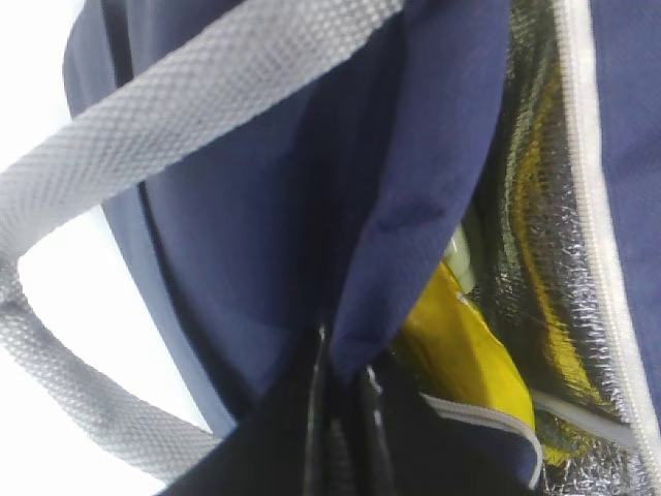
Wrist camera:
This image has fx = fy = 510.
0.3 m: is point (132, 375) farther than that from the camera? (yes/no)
no
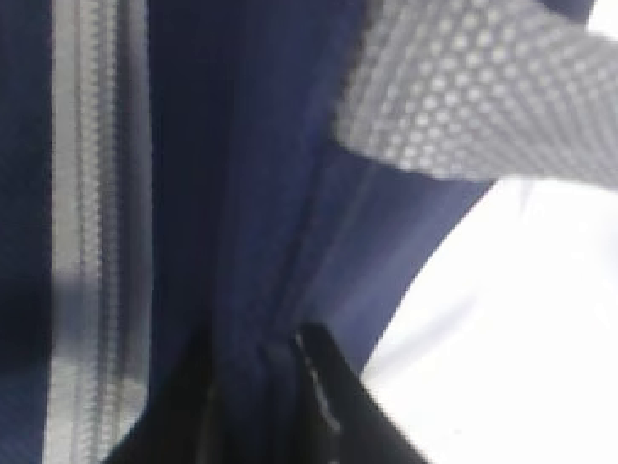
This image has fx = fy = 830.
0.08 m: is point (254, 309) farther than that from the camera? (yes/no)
yes
